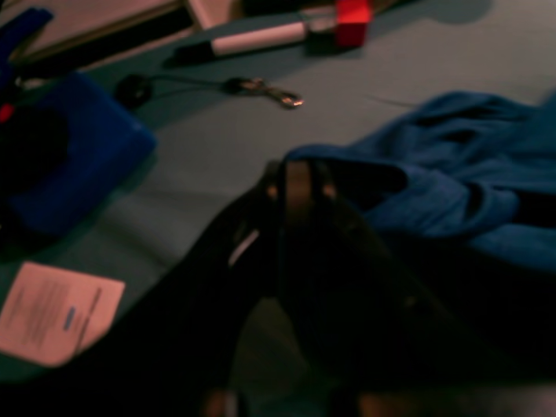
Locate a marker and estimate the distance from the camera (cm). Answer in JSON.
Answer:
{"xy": [248, 42], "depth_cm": 33.0}

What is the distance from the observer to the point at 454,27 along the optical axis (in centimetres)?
31.3

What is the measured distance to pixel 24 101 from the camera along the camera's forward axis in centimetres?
32.8

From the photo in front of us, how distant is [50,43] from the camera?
0.35m

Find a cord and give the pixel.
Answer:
(267, 93)

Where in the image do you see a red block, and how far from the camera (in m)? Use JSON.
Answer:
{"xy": [353, 21], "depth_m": 0.301}

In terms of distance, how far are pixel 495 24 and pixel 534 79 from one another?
0.248 feet

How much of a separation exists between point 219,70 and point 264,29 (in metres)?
0.06

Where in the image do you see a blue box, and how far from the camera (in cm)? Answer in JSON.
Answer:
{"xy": [86, 150], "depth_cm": 27.1}

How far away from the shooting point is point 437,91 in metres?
0.29

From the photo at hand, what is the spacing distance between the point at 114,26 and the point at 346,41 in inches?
10.18

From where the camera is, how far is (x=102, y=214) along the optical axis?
0.29m

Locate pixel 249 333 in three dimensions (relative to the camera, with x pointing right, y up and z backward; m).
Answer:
(-0.021, -0.094, -0.237)

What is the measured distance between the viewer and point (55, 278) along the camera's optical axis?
0.27 m

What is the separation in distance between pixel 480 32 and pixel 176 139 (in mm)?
321

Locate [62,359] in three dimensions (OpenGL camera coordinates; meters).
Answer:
(-0.167, -0.117, -0.251)

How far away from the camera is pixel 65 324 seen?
0.852 feet

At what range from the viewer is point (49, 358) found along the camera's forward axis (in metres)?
0.25
